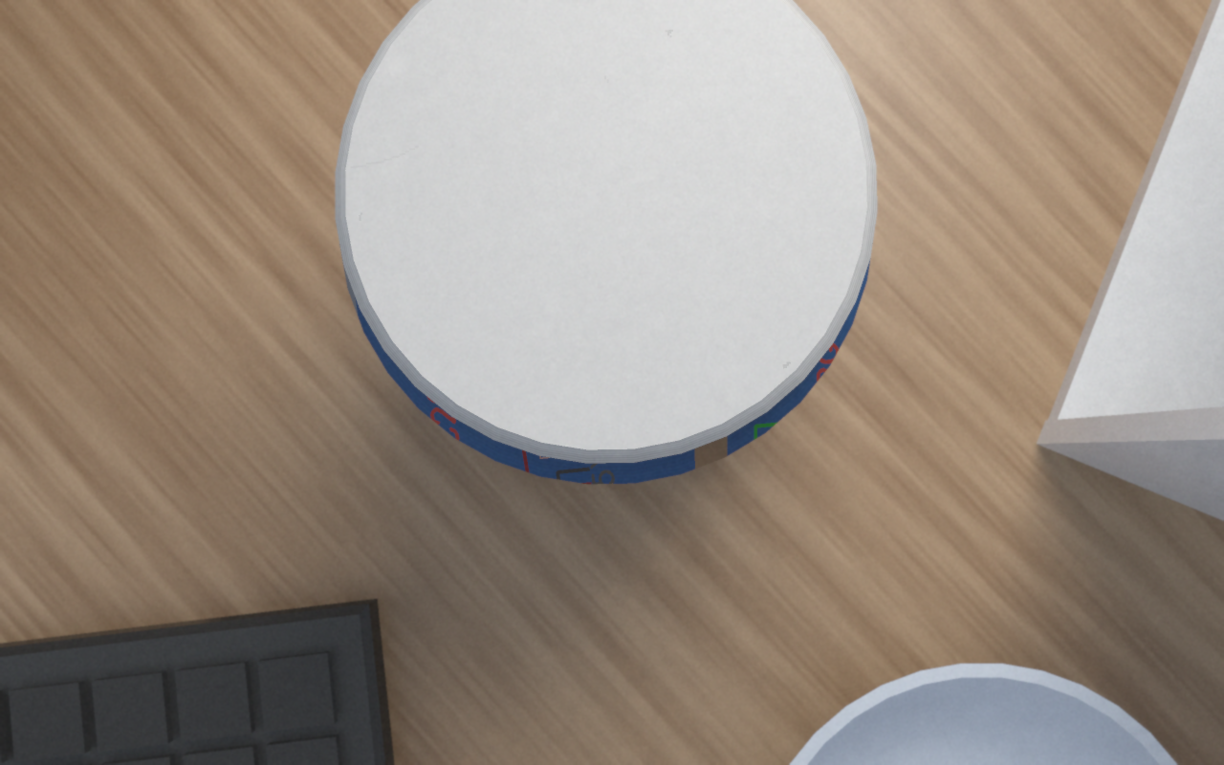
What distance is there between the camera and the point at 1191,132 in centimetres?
28.4

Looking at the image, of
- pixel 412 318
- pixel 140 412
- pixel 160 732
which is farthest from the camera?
pixel 140 412

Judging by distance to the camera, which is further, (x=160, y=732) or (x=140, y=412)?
(x=140, y=412)

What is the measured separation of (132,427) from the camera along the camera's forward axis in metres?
0.28

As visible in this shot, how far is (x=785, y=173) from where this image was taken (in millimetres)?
174

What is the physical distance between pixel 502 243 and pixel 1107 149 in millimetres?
187

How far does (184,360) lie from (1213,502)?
24.6cm

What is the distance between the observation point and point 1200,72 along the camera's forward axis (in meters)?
0.28

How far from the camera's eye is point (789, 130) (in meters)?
0.17

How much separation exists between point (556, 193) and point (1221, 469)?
14.3 cm

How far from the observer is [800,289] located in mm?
172

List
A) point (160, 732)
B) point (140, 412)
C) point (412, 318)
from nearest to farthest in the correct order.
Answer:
1. point (412, 318)
2. point (160, 732)
3. point (140, 412)

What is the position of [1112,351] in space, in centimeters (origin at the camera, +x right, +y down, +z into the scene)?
(12.1, -0.8, 28.1)

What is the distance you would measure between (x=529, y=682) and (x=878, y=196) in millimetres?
147

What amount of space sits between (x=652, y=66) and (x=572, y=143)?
17 millimetres

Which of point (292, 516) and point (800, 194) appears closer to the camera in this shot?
point (800, 194)

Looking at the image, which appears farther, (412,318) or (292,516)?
(292,516)

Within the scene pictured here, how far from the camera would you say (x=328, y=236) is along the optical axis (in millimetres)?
288

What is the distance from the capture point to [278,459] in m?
0.28

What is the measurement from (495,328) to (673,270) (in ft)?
0.09

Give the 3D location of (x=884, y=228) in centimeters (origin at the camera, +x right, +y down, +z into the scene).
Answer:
(6.8, -3.8, 28.9)

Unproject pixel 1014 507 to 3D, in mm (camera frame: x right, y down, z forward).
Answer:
(99, 31, 285)

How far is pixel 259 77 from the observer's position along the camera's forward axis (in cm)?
29.1
